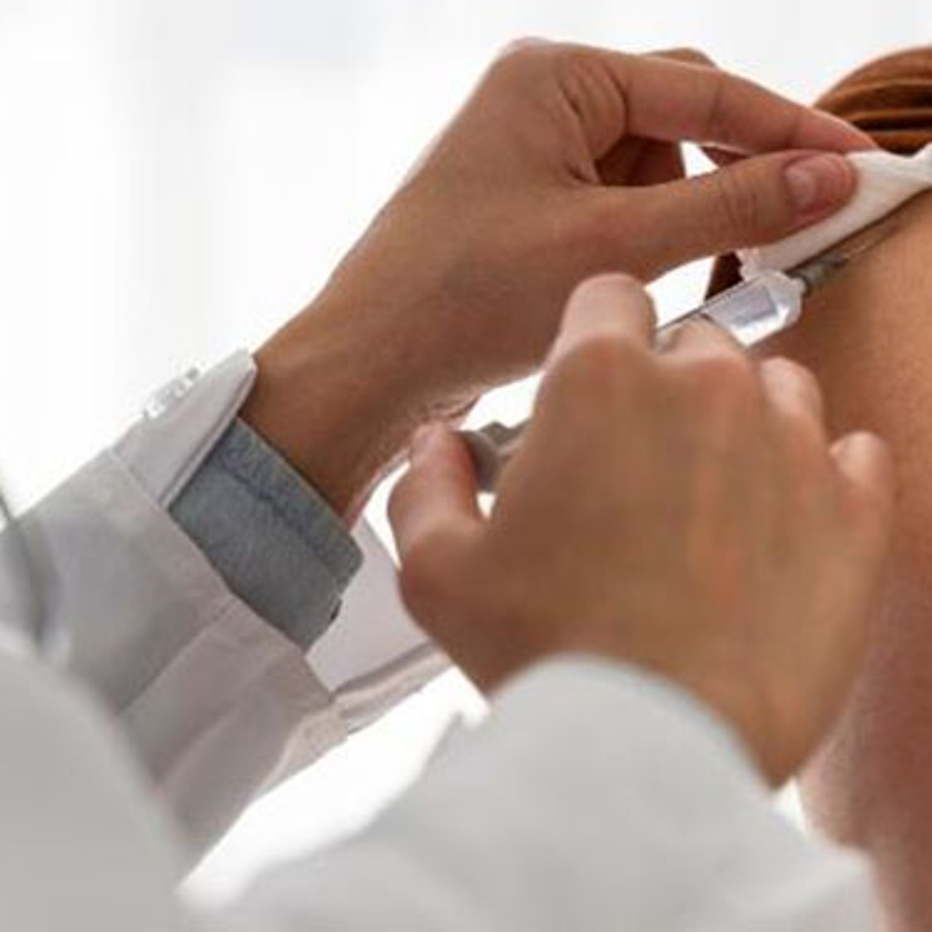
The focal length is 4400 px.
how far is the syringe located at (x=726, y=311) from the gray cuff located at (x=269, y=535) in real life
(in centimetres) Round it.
16 centimetres.
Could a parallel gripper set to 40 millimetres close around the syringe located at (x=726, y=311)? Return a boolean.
True
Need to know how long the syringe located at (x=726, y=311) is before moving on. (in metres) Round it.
0.12 metres.
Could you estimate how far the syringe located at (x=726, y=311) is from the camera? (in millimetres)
1214 millimetres.
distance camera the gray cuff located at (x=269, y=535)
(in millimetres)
1274 millimetres.
